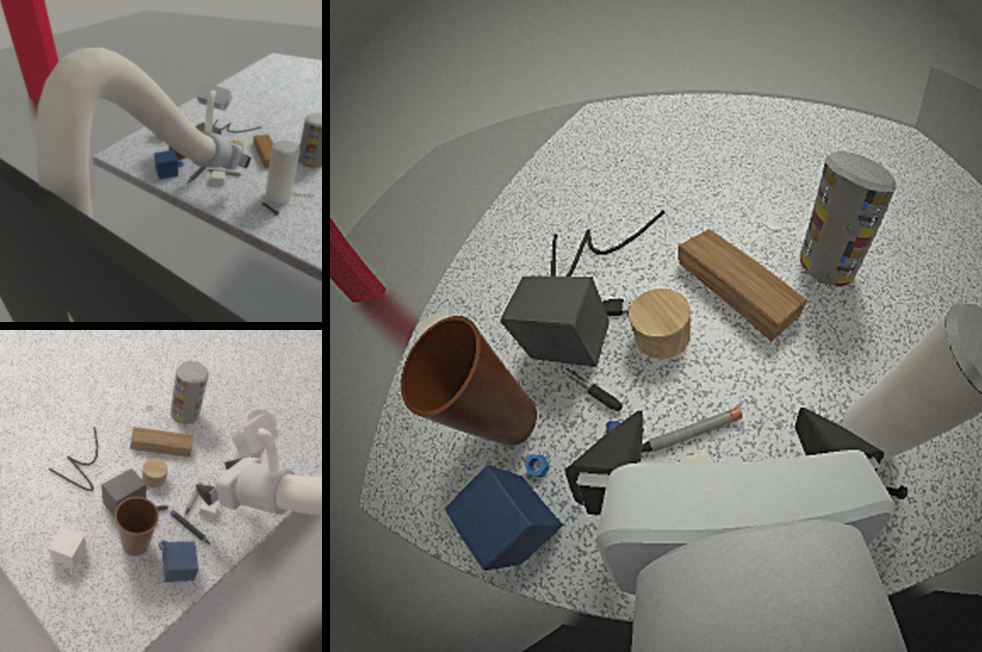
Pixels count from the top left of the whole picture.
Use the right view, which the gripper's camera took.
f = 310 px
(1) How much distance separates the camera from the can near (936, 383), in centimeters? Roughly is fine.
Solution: Approximately 9 centimeters.
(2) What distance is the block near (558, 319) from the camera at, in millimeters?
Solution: It's roughly 203 millimeters from the lens.
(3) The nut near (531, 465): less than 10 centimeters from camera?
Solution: Nope
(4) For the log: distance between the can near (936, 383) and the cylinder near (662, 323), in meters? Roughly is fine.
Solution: Just about 0.18 meters.
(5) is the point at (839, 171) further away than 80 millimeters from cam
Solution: Yep
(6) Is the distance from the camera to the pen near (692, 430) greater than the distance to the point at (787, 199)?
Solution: Nope
